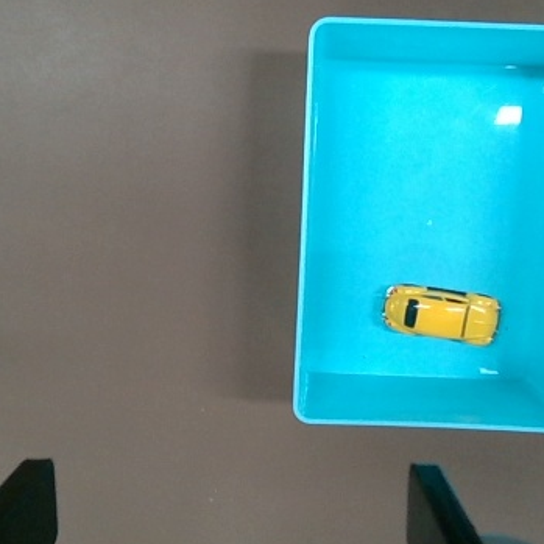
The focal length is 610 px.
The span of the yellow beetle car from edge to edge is 0.044 metres.
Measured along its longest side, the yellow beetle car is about 0.105 metres.
